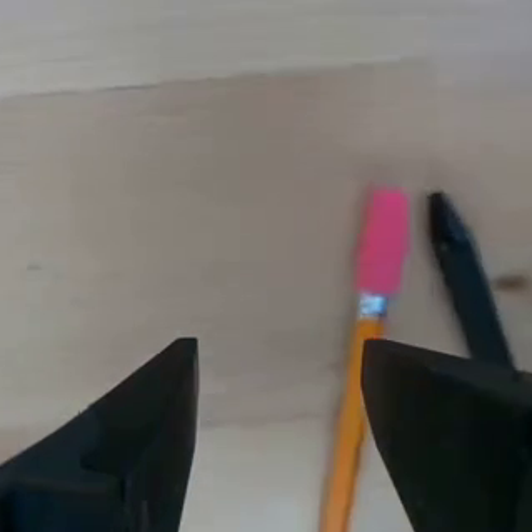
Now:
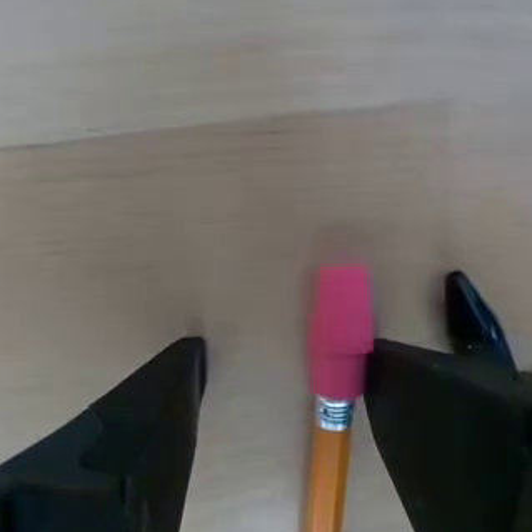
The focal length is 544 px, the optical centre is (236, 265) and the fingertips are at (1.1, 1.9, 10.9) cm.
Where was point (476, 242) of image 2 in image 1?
[458, 167]
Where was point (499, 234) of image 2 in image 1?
[474, 161]
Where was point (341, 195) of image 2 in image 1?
[357, 129]
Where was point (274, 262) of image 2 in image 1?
[309, 181]
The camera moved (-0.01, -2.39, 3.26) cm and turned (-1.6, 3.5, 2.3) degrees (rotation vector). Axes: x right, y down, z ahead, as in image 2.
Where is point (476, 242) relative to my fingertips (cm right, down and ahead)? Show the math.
Match in image 1: (458, 167)
Lens distortion: small
With the camera's turn undone = (458, 167) rotated by (1.6, -3.5, -2.3) degrees = (417, 146)
Parallax in y = 146 - 242 = -96 px
Pixels from centre = 146 - 265 = -119 px
Depth = (focal length × move down - pixels from centre × move ahead) / parallax = (544 × (-2.39) - (-119) × 3.26) / (-96) = (-1300.16 - (-387.94)) / (-96) = -912.22 / (-96) = 9.5 cm
Right of the camera = (x - centre x) × depth / focal length = (476 - 236) × 9.5 / 544 = 4.2 cm
Down from the camera = (y - centre y) × depth / focal length = (242 - 265) × 9.5 / 544 = -0.4 cm
Offset = (right, down, depth) - fingertips = (4.2, -0.4, 9.5) - (1.1, 1.9, 10.9) = (3.1, -2.3, -1.4) cm
Between the fingers? no
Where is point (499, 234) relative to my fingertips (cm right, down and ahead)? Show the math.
Match in image 1: (474, 161)
Lens distortion: small
With the camera's turn undone = (474, 161) rotated by (1.6, -3.5, -2.3) degrees = (432, 139)
Parallax in y = 139 - 234 = -95 px
Pixels from centre = 139 - 265 = -126 px
Depth = (focal length × move down - pixels from centre × move ahead) / parallax = (544 × (-2.39) - (-126) × 3.26) / (-95) = (-1300.16 - (-410.76)) / (-95) = -889.4 / (-95) = 9.4 cm
Right of the camera = (x - centre x) × depth / focal length = (499 - 236) × 9.4 / 544 = 4.5 cm
Down from the camera = (y - centre y) × depth / focal length = (234 - 265) × 9.4 / 544 = -0.5 cm
Offset = (right, down, depth) - fingertips = (4.5, -0.5, 9.4) - (1.1, 1.9, 10.9) = (3.4, -2.4, -1.5) cm
Between the fingers? no
